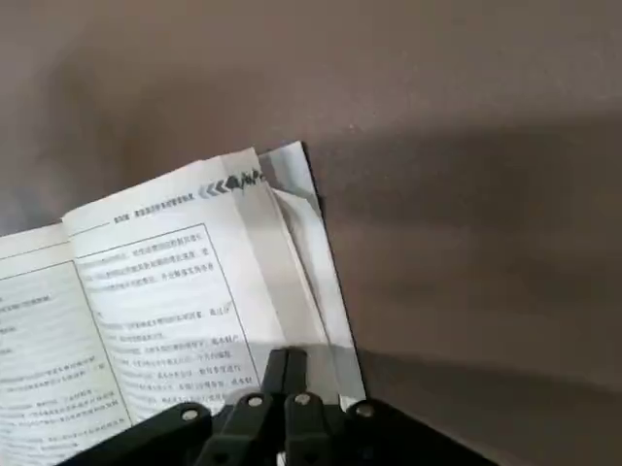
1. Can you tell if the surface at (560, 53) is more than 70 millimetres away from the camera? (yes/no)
yes
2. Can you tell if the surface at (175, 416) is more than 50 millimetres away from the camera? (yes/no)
yes
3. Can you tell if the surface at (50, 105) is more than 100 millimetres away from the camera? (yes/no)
yes
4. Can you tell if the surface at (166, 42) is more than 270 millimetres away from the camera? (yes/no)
no
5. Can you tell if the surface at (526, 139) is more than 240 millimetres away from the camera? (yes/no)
no
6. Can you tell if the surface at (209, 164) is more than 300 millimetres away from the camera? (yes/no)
no
